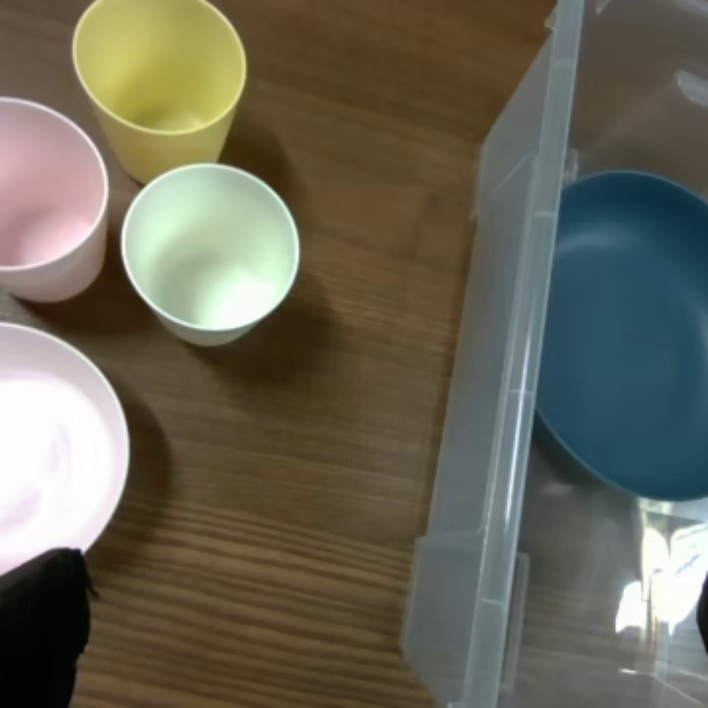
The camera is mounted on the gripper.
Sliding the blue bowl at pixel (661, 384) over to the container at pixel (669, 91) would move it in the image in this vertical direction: up.
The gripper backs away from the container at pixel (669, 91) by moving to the left.
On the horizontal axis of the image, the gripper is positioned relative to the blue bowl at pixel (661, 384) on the left.
